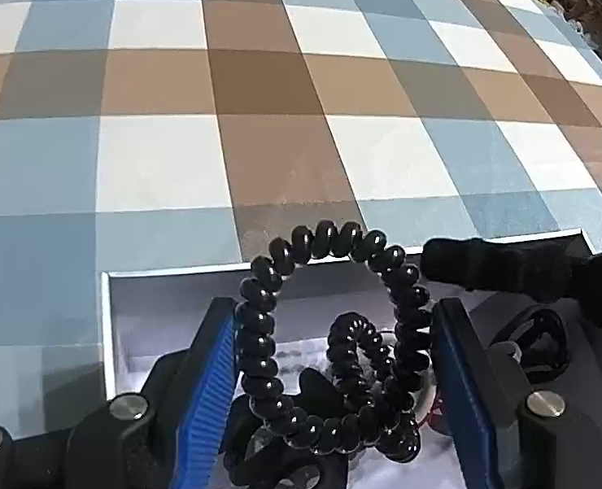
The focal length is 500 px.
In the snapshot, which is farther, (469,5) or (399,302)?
(469,5)

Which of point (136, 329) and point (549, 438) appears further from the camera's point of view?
point (136, 329)

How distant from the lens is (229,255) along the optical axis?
0.220 meters

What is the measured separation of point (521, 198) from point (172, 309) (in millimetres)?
225

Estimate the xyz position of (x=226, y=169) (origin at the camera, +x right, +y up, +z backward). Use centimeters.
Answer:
(-3.7, 3.7, -24.7)

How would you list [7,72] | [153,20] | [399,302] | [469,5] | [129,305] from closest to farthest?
[399,302] < [129,305] < [7,72] < [153,20] < [469,5]

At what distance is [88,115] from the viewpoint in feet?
0.806

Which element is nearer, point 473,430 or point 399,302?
point 473,430

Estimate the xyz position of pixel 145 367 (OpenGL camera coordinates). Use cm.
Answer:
(-5.8, -4.6, -17.6)

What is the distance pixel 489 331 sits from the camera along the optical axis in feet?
0.571

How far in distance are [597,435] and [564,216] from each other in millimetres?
253

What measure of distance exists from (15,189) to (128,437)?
0.596 feet

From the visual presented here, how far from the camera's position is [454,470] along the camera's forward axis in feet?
0.598

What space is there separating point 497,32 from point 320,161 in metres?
0.274

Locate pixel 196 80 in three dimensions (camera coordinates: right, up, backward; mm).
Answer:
(-63, 95, -279)

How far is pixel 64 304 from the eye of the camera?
0.188m

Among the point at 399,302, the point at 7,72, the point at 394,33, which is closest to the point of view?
the point at 399,302

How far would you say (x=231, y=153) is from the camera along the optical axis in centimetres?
25.3

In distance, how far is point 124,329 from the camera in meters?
0.156

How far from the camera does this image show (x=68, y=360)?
0.577 ft

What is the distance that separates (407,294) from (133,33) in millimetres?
265

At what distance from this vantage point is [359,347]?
0.156 m

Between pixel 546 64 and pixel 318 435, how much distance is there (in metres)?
0.422
